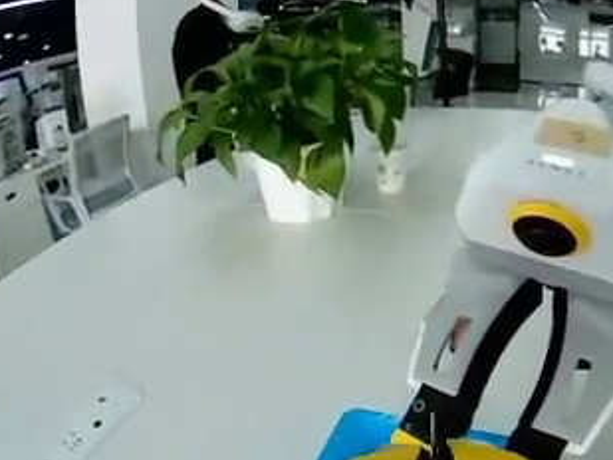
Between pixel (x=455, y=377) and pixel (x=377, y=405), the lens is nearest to pixel (x=455, y=377).
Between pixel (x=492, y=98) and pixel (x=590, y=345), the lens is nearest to pixel (x=590, y=345).
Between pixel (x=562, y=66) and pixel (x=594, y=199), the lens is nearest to pixel (x=594, y=199).
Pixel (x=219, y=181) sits 40.8 in from the camera.
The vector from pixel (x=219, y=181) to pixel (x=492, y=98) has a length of 206.0 in.
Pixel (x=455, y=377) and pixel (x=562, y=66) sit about 235.0 in from each other.
